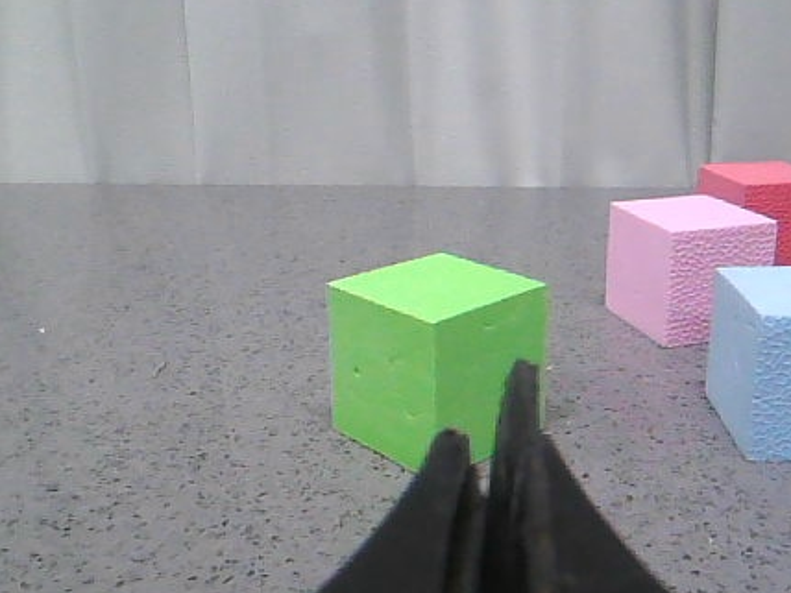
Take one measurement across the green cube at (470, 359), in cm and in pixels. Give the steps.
Real size ≈ 8.2 cm
Endpoints: (331, 365), (546, 357)
Size in the image = √((546 - 331)² + (365 - 357)²) = 215 px
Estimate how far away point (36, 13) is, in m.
0.743
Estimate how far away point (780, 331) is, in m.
0.324
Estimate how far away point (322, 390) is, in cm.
39.4
